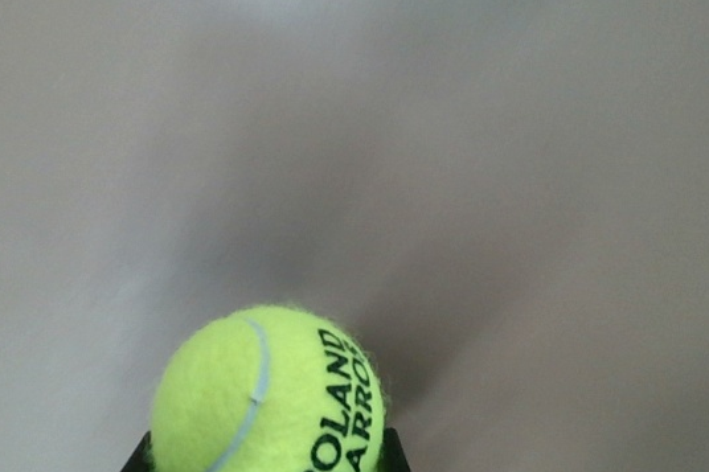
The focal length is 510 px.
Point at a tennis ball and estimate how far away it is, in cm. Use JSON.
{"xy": [267, 413], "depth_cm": 12.0}
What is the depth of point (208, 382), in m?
0.129
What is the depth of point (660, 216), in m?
0.328
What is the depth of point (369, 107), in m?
0.298
